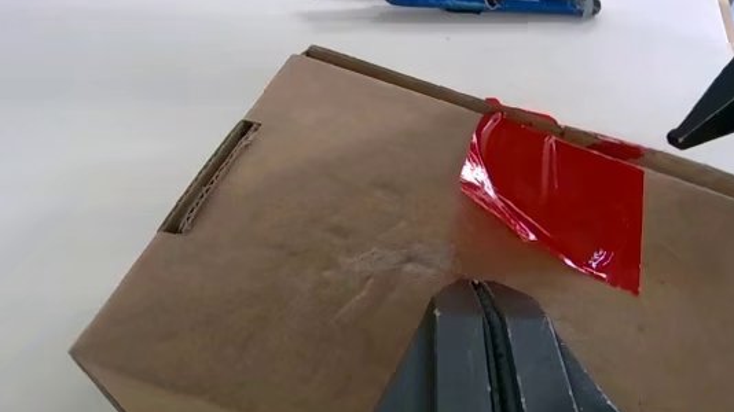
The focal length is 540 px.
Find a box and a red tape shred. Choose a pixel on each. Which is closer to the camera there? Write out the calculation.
Box: at (245, 345), depth ≈ 9.3 cm
Red tape shred: at (566, 197), depth ≈ 12.2 cm
Compare the depths: 9.3 < 12.2
Closer to the camera: box
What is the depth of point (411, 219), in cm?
11.4
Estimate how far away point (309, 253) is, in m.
0.106
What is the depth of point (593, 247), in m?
0.115
